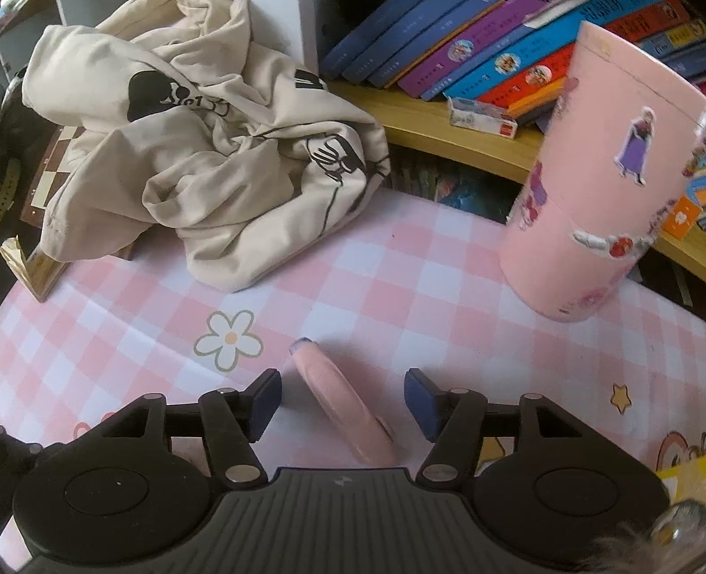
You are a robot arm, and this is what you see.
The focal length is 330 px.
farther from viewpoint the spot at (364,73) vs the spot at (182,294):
spot at (364,73)
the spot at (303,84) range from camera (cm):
18.5
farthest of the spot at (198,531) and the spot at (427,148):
spot at (427,148)
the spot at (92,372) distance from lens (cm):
16.1
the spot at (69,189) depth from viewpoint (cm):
13.2
